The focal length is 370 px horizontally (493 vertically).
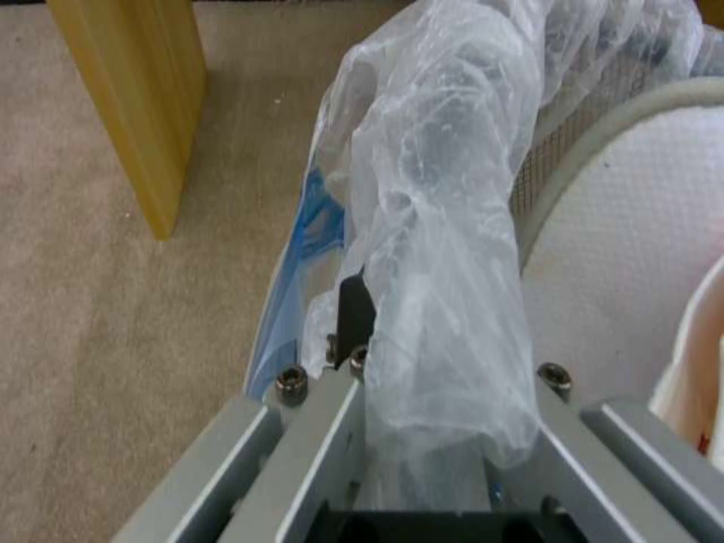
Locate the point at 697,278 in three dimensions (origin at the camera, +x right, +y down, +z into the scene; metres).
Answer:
(0.119, 0.002, 0.131)

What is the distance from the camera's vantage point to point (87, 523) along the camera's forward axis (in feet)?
1.326

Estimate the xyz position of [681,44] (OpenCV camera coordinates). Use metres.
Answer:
(0.123, -0.065, 0.143)

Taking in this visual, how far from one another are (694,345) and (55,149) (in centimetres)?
91.5

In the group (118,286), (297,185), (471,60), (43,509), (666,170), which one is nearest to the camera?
(471,60)

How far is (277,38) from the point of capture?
909 millimetres

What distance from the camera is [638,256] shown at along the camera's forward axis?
14.7cm

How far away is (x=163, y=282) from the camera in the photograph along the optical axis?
559 millimetres

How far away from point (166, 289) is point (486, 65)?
0.564m

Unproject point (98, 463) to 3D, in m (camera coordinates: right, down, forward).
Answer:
(-0.316, 0.173, 0.433)

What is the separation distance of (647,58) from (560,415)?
0.130 metres

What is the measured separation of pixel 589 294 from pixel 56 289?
0.677 metres

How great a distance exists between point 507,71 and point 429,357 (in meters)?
0.064

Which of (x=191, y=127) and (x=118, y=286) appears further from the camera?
(x=191, y=127)

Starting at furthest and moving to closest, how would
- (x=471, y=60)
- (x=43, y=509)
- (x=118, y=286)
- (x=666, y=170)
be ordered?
(x=118, y=286), (x=43, y=509), (x=666, y=170), (x=471, y=60)

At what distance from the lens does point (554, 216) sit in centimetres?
16.7

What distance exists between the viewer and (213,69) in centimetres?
83.7

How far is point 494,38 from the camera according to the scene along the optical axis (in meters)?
0.105

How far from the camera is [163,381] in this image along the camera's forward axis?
0.486 m

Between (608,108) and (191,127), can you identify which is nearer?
(608,108)

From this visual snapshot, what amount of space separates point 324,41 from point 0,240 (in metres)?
0.702

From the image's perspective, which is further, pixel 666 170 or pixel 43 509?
pixel 43 509

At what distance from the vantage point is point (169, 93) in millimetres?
620
